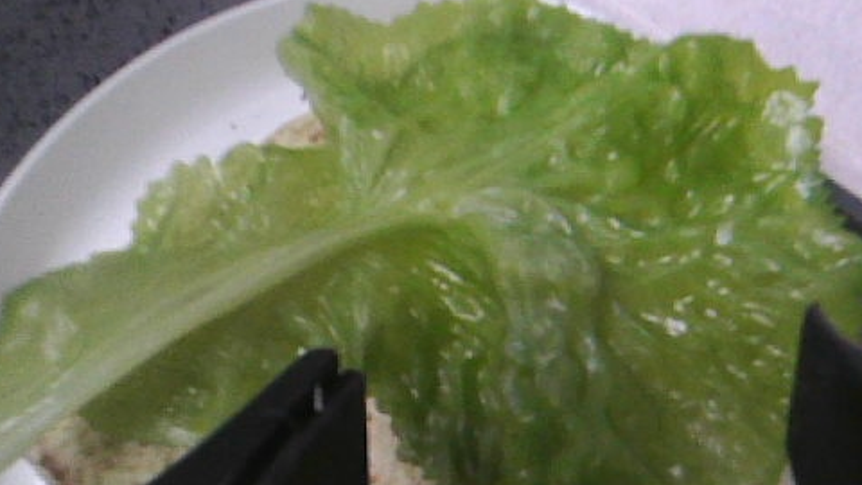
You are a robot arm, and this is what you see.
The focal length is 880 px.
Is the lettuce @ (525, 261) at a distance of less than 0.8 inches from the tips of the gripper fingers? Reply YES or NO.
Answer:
NO
